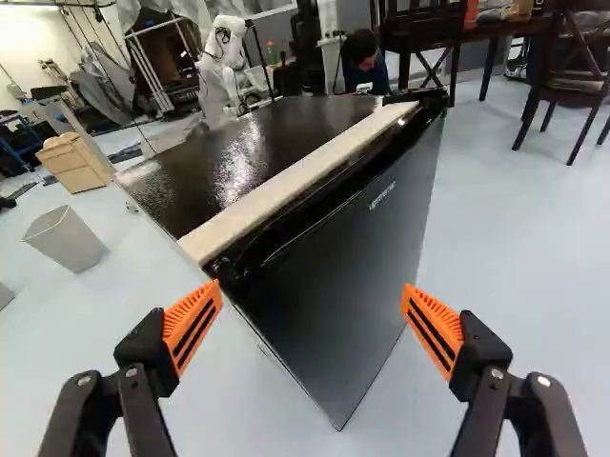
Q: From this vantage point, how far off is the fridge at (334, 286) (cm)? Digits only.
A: 32.2
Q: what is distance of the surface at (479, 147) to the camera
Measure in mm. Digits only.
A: 1822
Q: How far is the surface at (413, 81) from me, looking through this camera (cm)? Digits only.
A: 307.0
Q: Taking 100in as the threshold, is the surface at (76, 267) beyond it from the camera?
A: no
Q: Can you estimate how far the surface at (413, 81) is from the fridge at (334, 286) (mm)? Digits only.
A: 3752
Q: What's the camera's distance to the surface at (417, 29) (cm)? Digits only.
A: 155.3
